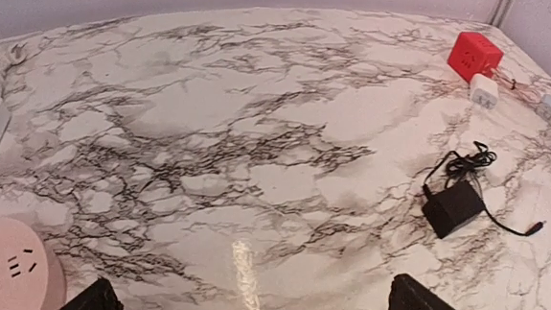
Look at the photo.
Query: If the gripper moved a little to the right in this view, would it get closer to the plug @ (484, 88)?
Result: yes
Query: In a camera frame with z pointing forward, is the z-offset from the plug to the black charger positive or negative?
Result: negative
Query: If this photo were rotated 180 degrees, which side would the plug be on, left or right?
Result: left
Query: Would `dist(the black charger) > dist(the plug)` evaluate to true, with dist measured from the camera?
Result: no
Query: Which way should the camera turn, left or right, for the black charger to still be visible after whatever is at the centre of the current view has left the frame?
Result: right
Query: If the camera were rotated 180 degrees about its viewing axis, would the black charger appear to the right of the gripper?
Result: no
